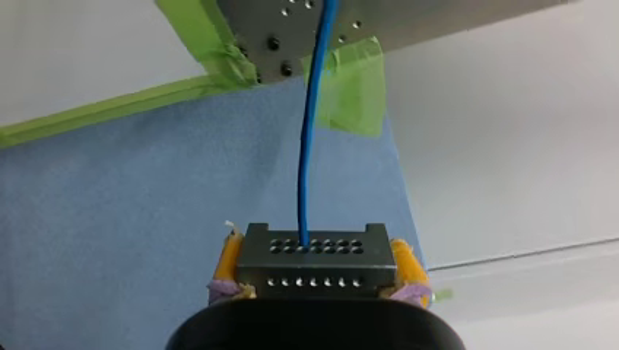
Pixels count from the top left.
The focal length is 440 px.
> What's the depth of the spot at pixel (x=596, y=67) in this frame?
19.0 in.
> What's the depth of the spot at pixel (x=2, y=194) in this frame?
22.1 in.
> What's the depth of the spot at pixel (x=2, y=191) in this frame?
22.1 in.
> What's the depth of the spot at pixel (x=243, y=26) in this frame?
14.4 in.
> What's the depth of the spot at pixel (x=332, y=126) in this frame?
16.9 in.
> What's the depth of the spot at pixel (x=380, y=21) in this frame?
14.5 in.
